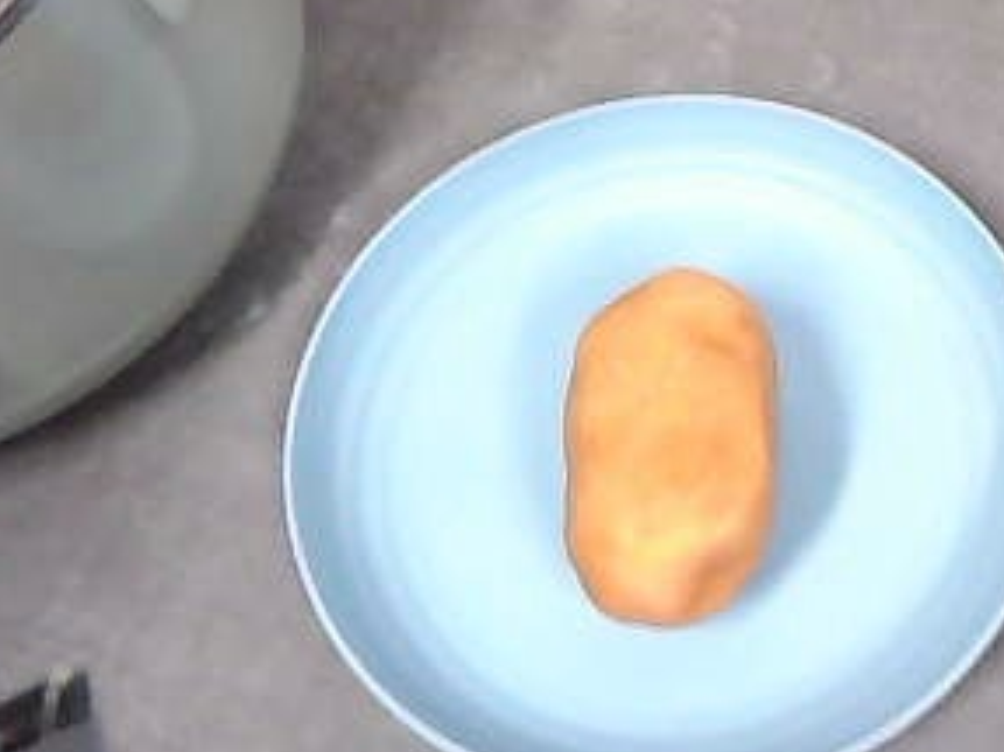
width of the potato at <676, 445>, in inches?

Close to 2.0 inches.

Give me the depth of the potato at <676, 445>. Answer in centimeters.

Roughly 36.5 centimeters from the viewpoint.

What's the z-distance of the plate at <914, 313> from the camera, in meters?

That's 0.426 meters.

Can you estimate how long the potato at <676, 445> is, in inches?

I make the potato at <676, 445> about 3.4 inches.

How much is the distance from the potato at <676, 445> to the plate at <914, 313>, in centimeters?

My estimate is 9.6 centimeters.

